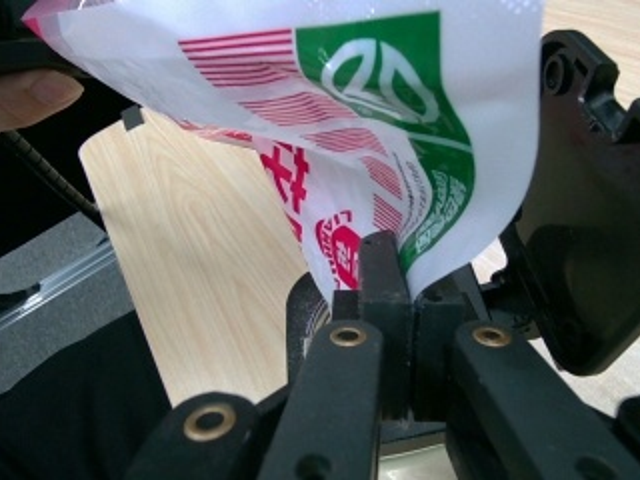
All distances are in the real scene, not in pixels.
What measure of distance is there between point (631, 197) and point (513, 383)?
0.05 m

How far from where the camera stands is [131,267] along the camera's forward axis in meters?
0.34

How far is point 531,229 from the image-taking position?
5.23 inches

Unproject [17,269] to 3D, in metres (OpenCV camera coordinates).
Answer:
(-0.928, 0.089, 1.411)

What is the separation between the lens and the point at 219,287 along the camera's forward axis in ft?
0.98

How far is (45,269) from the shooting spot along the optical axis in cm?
137.3

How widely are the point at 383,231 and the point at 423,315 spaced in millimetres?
37

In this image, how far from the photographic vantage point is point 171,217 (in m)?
0.36

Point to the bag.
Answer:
(385, 151)

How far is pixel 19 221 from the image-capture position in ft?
4.30

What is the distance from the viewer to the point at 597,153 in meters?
0.09

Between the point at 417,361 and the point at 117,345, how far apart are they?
38.6 cm

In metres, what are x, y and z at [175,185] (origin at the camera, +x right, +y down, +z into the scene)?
(-0.124, -0.048, 0.386)

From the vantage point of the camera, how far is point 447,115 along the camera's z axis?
0.07 m

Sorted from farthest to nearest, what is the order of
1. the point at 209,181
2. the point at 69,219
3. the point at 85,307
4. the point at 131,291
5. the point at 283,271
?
the point at 69,219
the point at 85,307
the point at 209,181
the point at 131,291
the point at 283,271

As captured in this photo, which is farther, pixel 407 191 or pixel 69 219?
pixel 69 219

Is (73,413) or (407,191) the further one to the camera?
(73,413)

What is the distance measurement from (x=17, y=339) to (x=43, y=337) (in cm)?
8.5
